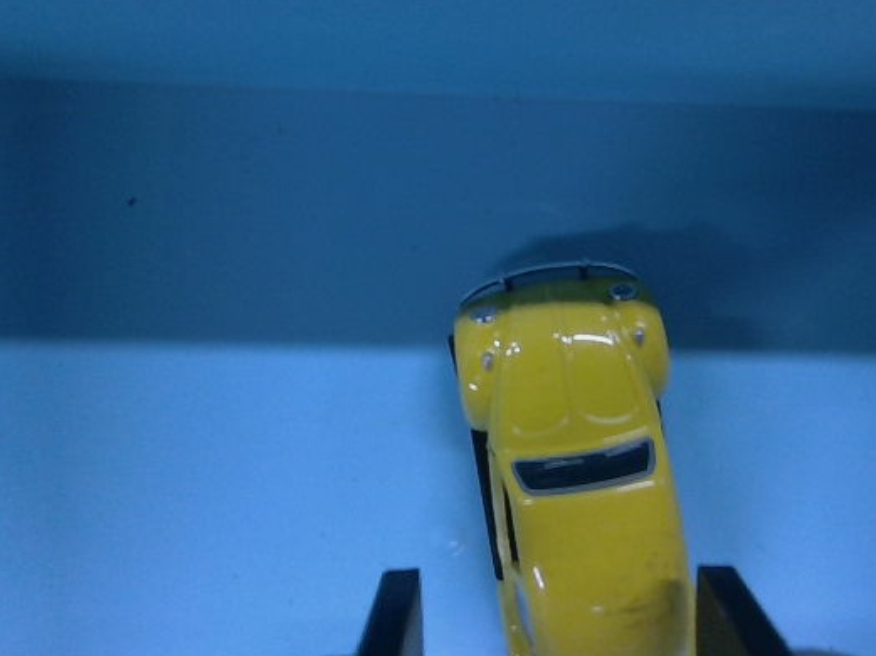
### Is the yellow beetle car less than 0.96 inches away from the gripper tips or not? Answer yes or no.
no

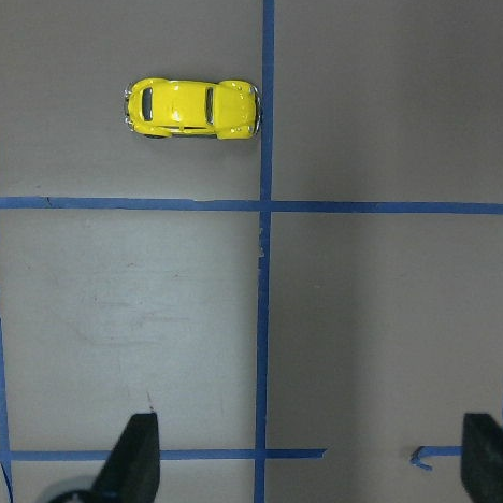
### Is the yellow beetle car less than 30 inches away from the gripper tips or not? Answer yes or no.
yes

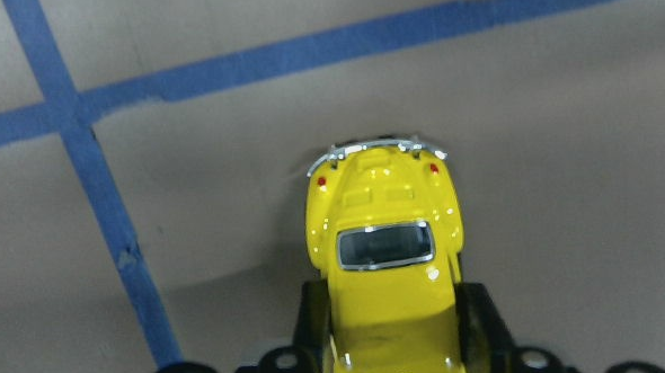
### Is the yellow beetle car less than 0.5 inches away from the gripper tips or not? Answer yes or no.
no

